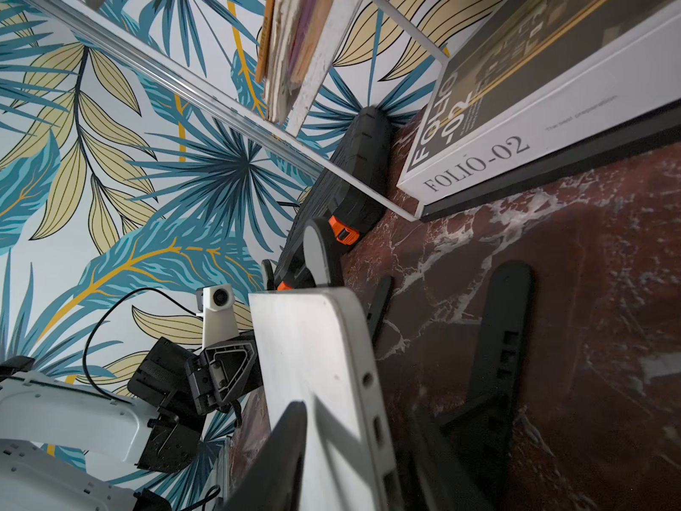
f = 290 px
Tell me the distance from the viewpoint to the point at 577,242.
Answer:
Around 16.1 centimeters.
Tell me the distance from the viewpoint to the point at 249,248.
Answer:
Around 82.7 centimeters.
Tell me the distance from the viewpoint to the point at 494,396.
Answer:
Around 16.1 centimeters.
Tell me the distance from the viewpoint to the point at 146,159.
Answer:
Around 75.3 centimeters.
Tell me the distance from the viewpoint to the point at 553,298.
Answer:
Around 16.1 centimeters.
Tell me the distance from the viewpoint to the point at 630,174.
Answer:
Around 15.0 centimeters.
